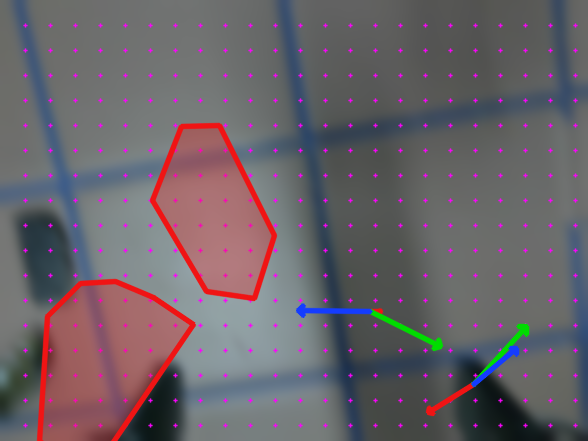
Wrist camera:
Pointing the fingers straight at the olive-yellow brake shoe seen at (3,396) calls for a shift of 29.6 centimeters to the left and 16.3 centimeters down.
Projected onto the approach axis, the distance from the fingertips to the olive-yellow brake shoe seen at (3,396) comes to 27.3 centimeters.
